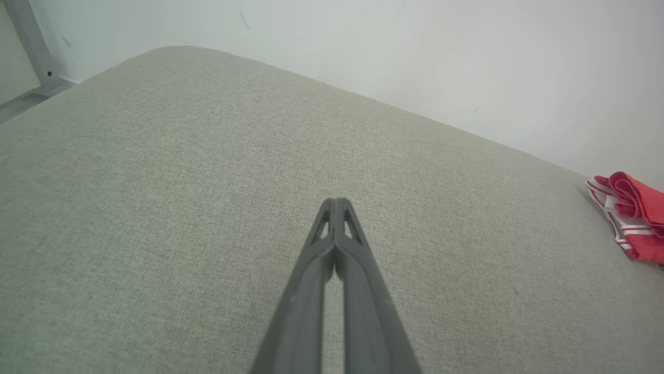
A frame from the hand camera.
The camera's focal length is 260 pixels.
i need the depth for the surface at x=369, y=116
36.4 cm, roughly.

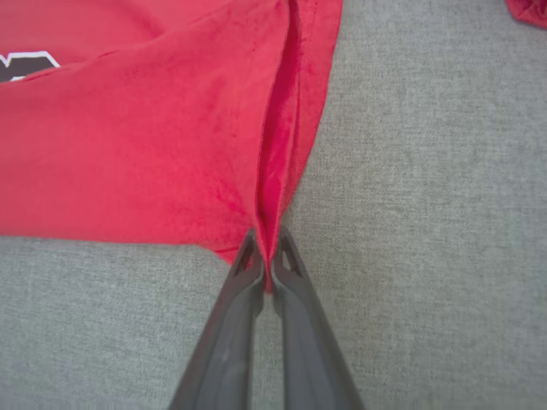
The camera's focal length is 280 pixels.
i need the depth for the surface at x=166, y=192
11.6 cm, roughly.

